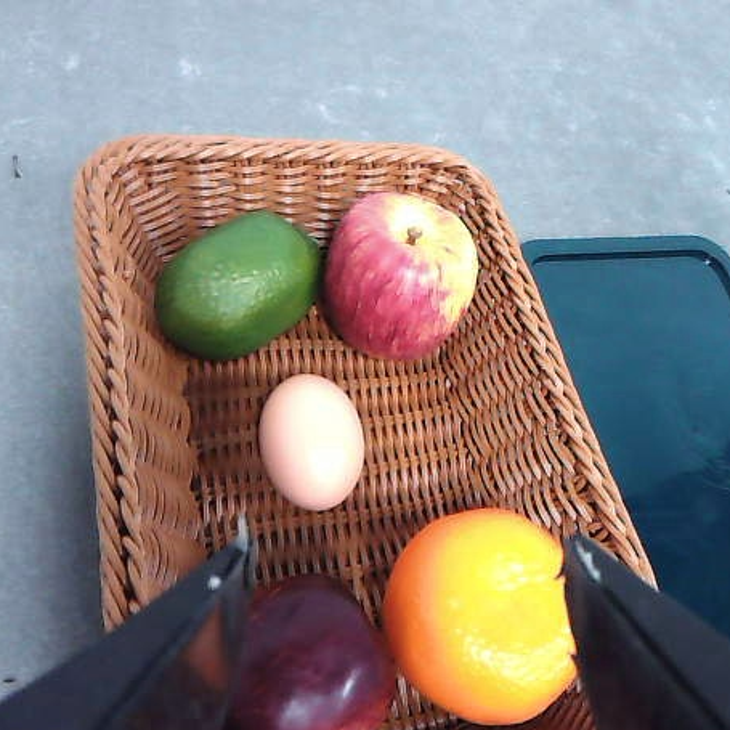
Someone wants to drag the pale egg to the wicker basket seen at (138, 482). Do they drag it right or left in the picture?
left
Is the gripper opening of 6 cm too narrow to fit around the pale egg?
no
